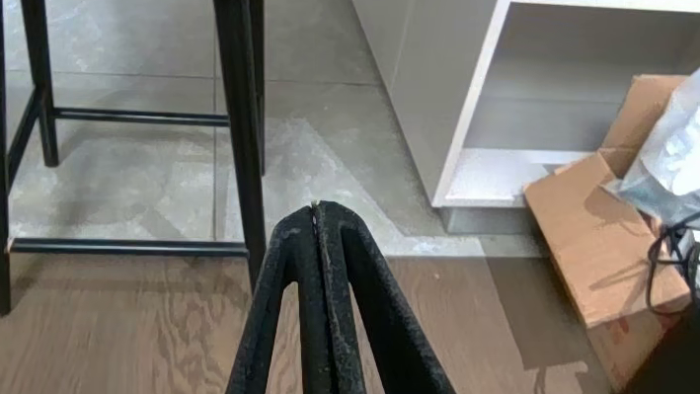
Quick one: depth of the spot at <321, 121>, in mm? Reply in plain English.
The spot at <321, 121> lies at roughly 1432 mm from the camera.
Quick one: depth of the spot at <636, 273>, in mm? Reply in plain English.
The spot at <636, 273> lies at roughly 866 mm from the camera.
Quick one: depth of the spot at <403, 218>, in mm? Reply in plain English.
The spot at <403, 218> lies at roughly 1203 mm from the camera.
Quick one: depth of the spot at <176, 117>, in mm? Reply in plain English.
The spot at <176, 117> lies at roughly 1115 mm from the camera.
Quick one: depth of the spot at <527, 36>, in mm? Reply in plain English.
The spot at <527, 36> lies at roughly 1336 mm from the camera.
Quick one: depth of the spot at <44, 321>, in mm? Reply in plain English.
The spot at <44, 321> lies at roughly 884 mm from the camera.
